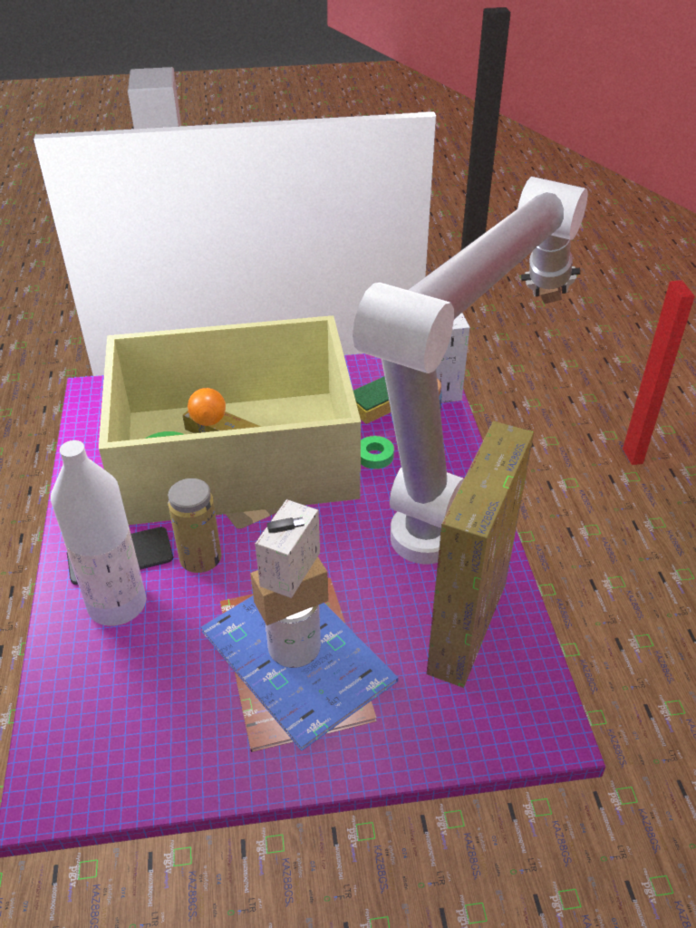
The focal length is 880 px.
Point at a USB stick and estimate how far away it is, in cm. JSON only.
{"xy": [285, 525], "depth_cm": 105.6}
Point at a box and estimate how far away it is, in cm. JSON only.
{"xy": [288, 550], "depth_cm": 103.8}
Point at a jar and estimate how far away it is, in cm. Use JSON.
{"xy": [194, 525], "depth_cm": 128.7}
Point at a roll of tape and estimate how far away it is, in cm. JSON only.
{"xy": [376, 459], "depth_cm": 152.9}
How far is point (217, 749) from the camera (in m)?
1.149
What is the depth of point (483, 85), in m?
3.097
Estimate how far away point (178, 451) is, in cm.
135.2
